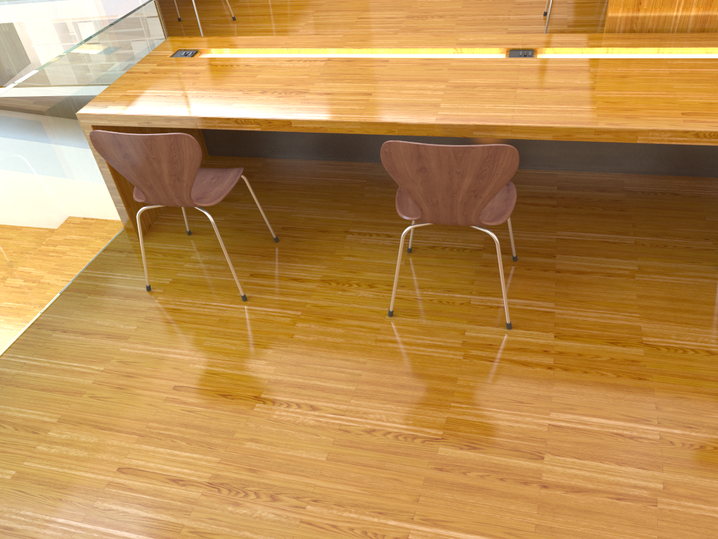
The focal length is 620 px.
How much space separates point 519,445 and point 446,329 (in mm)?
495

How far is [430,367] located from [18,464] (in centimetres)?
130

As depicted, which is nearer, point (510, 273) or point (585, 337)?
point (585, 337)

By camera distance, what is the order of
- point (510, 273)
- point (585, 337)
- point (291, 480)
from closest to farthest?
point (291, 480) < point (585, 337) < point (510, 273)

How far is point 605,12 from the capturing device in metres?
3.19

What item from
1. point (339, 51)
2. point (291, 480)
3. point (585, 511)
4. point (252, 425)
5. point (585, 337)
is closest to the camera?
point (585, 511)

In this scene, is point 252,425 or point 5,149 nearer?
point 252,425

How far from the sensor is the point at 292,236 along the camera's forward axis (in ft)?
8.60

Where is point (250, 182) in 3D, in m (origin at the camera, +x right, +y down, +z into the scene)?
(-0.52, -0.42, 2.98)

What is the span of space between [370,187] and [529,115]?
101 cm

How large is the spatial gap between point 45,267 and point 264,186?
3.34 ft

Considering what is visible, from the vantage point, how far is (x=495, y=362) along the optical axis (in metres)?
2.00

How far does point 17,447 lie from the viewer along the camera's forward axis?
6.33 ft

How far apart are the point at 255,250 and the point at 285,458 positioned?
101 cm

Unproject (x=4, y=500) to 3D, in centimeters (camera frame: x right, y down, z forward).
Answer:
(-102, 67, 179)

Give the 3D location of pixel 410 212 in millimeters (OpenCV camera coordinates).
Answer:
(167, -185, 2014)

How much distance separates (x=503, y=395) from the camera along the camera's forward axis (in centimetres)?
190

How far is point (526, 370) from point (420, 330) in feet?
1.25

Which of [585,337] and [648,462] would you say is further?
[585,337]

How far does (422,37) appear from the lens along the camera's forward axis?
2558mm

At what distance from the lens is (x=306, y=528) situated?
1.64 m

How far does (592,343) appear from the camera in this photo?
2.02 meters

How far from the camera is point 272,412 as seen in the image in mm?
1935
